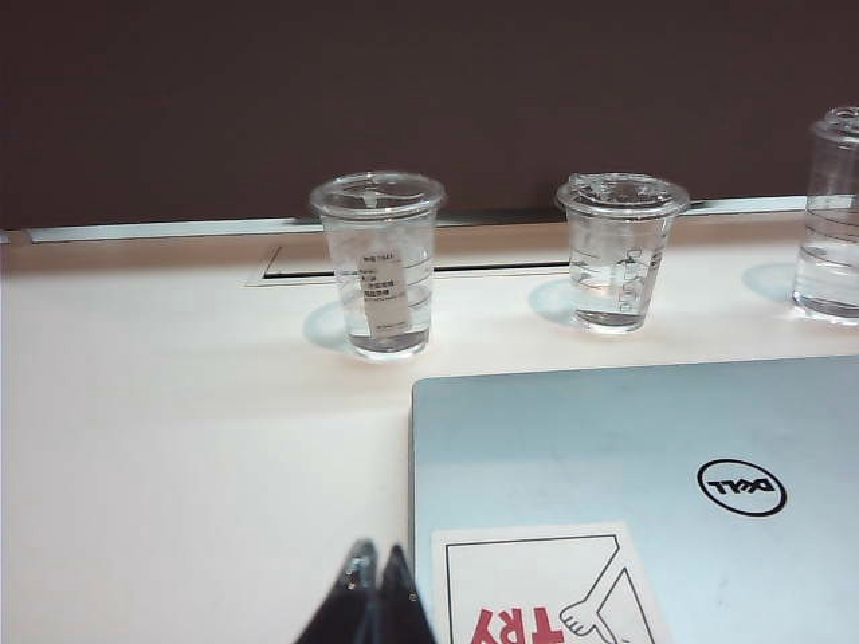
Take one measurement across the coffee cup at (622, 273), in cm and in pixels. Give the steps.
True span ≈ 12.7 cm
Opposite edges: (622, 173), (622, 333)
Span in the image = 333 - 173 = 160 px
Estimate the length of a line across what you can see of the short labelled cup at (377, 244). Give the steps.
True span ≈ 14.0 cm
Opposite edges: (377, 172), (377, 358)
Span in the image = 358 - 172 = 186 px
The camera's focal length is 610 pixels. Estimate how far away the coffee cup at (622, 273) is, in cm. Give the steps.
Distance = focal length * true span / span in the image = 610 * 12.7 / 160 = 48.4 cm
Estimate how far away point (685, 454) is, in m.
0.328
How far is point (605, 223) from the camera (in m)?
0.436
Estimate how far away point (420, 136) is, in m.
0.666
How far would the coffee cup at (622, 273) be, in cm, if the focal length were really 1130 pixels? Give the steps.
Distance = focal length * true span / span in the image = 1130 * 12.7 / 160 = 89.7 cm
